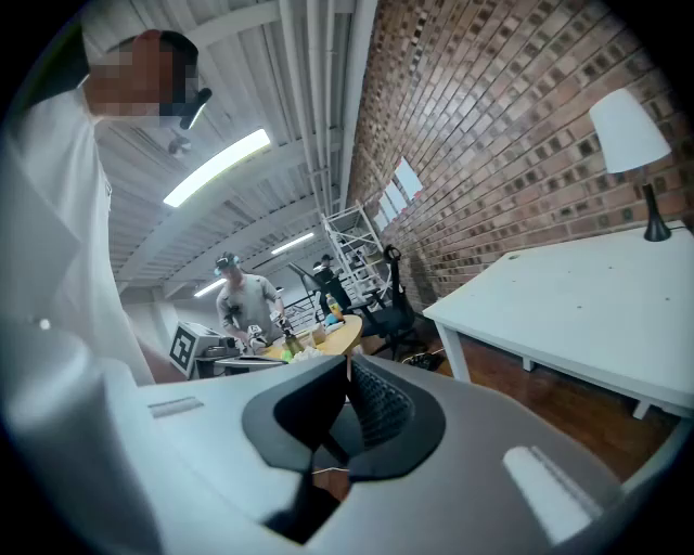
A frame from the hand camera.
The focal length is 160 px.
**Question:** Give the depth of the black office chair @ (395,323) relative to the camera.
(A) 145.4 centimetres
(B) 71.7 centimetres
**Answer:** (A)

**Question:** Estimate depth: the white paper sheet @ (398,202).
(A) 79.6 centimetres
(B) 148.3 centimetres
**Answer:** (B)

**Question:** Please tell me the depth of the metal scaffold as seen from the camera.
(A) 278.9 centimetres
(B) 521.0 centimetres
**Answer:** (A)

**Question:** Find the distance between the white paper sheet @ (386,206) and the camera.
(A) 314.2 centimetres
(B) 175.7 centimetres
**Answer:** (B)

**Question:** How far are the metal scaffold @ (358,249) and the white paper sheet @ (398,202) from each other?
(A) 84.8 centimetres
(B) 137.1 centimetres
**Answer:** (B)

